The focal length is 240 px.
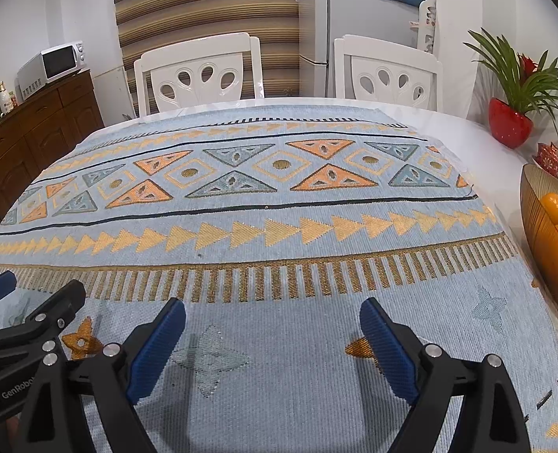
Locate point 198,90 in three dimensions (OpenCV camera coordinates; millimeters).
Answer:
(-223, -387, 584)

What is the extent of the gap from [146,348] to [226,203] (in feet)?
0.523

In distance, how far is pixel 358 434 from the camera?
0.283 ft

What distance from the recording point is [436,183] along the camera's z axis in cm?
23.3

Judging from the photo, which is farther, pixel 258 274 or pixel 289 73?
pixel 289 73

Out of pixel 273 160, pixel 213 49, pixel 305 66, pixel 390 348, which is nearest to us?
pixel 390 348

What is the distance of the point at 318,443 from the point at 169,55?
798mm

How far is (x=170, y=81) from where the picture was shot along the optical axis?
55.7 centimetres

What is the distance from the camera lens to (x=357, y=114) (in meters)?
0.399

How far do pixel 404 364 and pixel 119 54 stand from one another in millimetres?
2121

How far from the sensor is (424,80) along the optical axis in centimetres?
54.5

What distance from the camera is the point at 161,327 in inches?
3.22

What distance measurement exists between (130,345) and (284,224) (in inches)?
5.80

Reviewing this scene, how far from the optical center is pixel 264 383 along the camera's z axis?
0.111 m

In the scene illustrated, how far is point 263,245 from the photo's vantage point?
0.589 ft

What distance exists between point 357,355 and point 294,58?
179.9 centimetres

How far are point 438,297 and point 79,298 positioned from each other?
0.241 metres

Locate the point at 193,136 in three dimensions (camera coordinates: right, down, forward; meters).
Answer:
(-0.117, -0.126, 0.309)

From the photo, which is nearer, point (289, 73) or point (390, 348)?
point (390, 348)

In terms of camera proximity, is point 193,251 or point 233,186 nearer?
point 193,251

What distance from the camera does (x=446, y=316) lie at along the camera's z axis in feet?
0.427

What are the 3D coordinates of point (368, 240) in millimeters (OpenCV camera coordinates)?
(70, 10, 181)

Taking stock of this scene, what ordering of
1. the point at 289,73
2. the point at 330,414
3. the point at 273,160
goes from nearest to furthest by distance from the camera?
1. the point at 330,414
2. the point at 273,160
3. the point at 289,73
